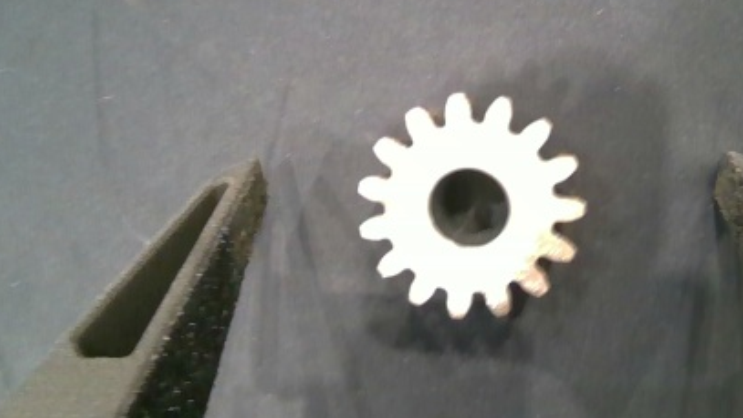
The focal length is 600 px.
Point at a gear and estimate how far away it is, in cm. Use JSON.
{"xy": [473, 209], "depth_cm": 13.3}
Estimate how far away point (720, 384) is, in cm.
13.2
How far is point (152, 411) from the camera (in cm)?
7.7
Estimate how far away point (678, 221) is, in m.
0.13
